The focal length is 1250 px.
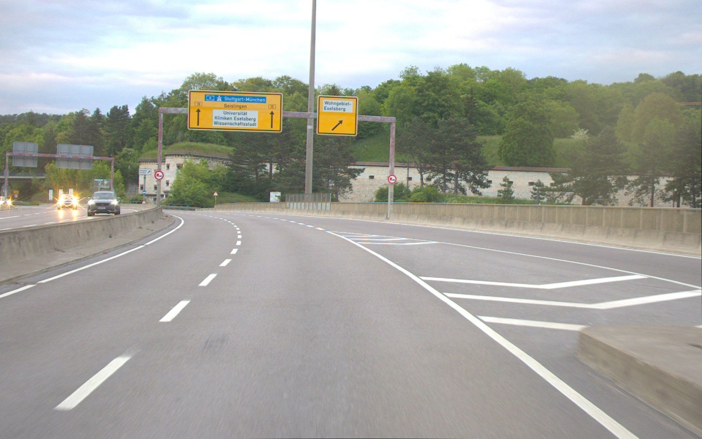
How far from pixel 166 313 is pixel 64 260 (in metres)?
10.9

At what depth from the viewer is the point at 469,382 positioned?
34.9ft

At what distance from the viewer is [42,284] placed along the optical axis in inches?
844

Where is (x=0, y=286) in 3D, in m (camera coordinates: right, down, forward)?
(-5.51, 1.12, 19.81)

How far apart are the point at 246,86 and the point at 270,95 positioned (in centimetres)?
158

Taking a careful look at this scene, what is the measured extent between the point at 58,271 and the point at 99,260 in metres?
4.29

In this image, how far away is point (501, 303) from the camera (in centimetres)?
1812

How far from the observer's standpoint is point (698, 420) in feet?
26.5

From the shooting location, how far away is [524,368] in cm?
1127

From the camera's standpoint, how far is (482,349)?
12.6 meters

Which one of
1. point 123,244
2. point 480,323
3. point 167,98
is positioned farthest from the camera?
point 167,98

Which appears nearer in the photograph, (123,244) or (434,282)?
(434,282)

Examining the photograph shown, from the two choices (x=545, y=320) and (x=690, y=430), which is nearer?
(x=690, y=430)

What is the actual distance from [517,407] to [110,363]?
411 cm

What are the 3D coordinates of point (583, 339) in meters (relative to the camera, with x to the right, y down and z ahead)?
(2.54, 1.33, 13.55)

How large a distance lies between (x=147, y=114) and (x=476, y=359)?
217ft

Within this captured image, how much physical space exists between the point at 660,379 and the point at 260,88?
68.8 meters

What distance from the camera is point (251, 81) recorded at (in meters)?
77.0

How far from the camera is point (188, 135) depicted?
76.8m

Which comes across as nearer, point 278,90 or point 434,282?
point 434,282

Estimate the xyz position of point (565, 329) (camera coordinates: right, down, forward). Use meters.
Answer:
(2.52, 1.32, 14.56)

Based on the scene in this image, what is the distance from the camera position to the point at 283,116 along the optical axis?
77292 millimetres

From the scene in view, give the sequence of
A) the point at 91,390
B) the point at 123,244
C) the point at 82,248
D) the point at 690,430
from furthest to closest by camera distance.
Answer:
1. the point at 123,244
2. the point at 82,248
3. the point at 91,390
4. the point at 690,430
